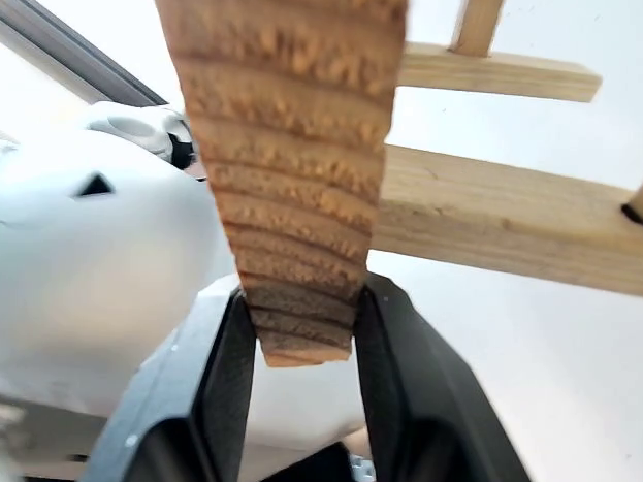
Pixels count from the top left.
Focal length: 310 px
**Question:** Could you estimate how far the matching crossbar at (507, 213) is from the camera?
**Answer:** 8.2 centimetres

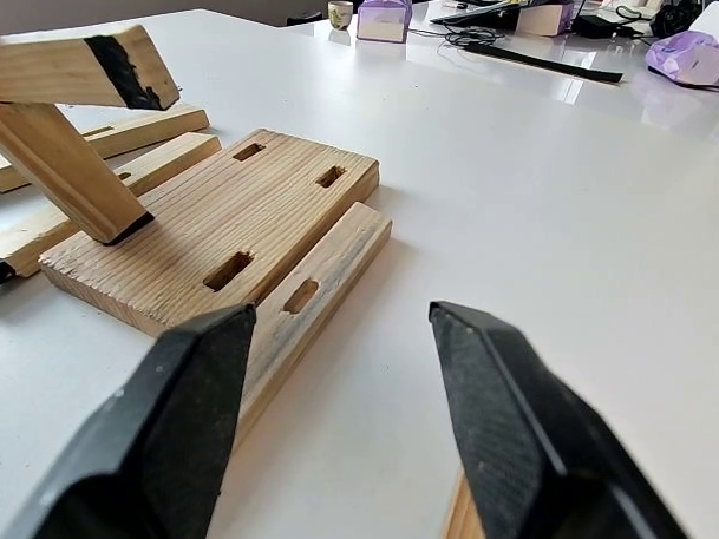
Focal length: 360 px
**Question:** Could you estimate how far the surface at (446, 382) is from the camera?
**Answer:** 8.9 centimetres

